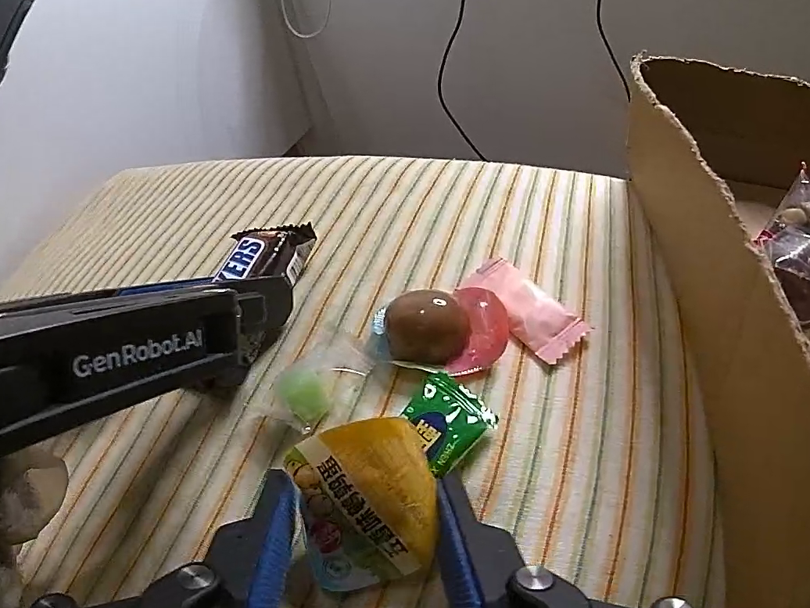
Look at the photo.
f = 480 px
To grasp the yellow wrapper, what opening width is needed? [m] 0.031 m.
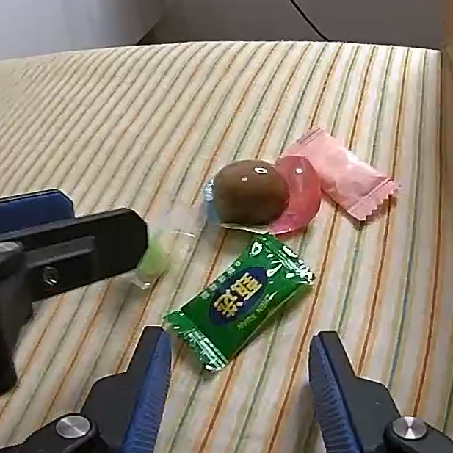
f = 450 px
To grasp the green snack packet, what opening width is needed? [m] 0.022 m.
